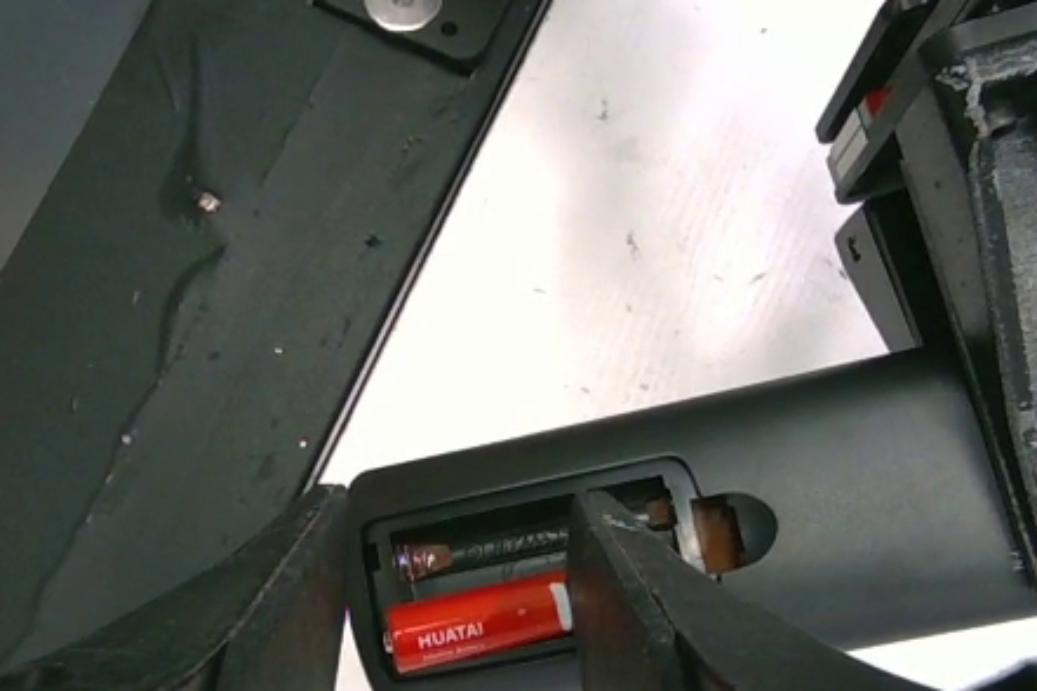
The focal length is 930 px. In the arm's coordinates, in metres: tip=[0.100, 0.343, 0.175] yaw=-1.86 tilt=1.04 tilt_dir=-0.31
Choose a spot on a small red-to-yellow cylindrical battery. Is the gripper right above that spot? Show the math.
Small red-to-yellow cylindrical battery: pixel (497, 616)
Spot straight below the gripper: (455, 518)
Gap right in the picture ≈ 0.006 m
Gap up in the picture ≈ -0.016 m
Picture right, in the arm's axes = (cos(yaw), sin(yaw)) = (cos(-1.86), sin(-1.86)) = (-0.285, -0.958)
Picture up, in the arm's axes = (-sin(yaw), cos(yaw)) = (0.958, -0.285)
Move = gap right · picture right + gap up · picture up = 0.006 · (-0.285, -0.958) + (-0.016) · (0.958, -0.285) = (-0.017, -0.001) m
Target = tip + move = (0.100, 0.343) + (-0.017, -0.001) = (0.083, 0.342) m
Length of the move = √((-0.017)² + (-0.001)²) = 0.017 m
Lined up (within 0.02 m)? 0.017 < 0.02, so yes
